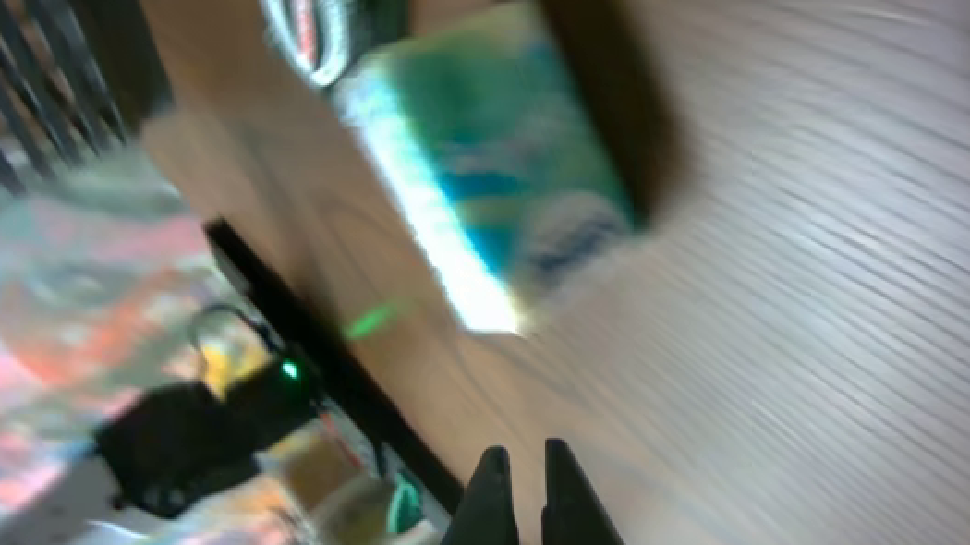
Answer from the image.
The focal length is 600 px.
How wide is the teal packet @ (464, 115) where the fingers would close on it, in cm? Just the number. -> 6
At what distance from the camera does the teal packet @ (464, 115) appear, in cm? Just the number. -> 14
